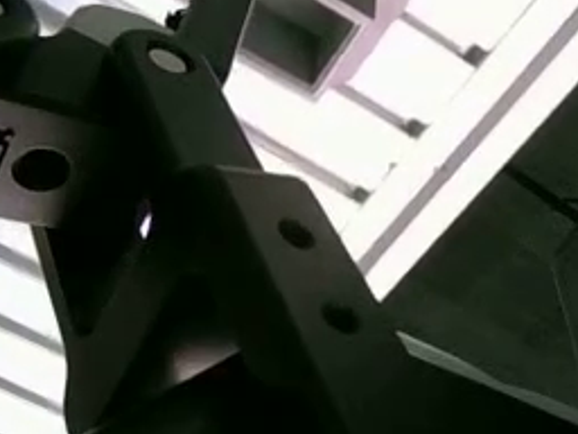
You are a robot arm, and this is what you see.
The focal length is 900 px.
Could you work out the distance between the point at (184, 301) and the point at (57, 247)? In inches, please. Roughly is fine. 1 inch or so.
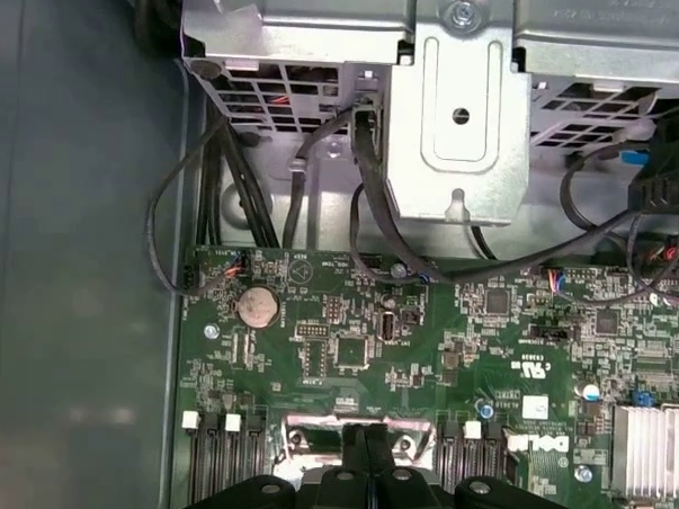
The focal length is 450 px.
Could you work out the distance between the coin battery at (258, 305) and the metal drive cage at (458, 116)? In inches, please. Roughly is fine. 5 inches or so.
